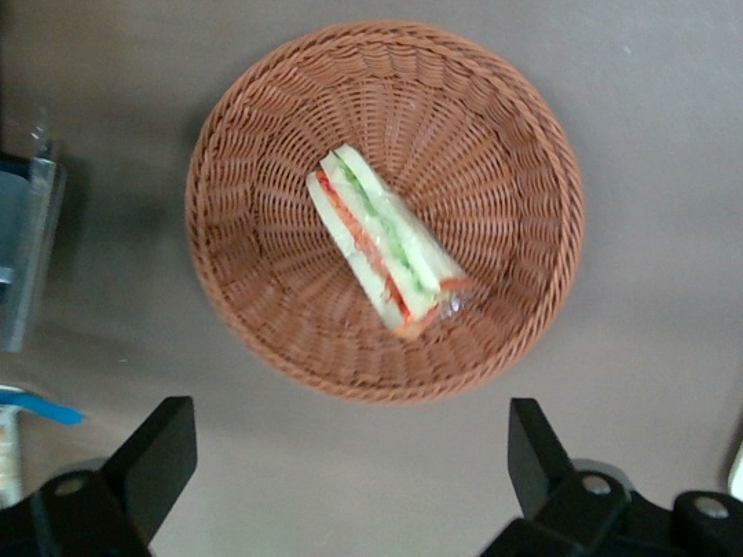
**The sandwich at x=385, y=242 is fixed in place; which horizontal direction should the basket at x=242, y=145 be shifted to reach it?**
right

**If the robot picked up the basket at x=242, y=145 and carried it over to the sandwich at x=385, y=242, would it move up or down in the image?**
down

